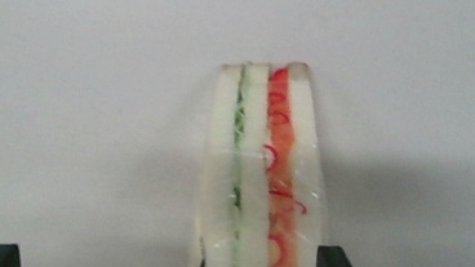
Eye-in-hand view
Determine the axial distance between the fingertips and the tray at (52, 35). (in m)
0.127

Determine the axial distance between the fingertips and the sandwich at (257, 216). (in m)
0.044

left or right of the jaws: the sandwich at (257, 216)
right

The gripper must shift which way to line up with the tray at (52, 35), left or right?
left

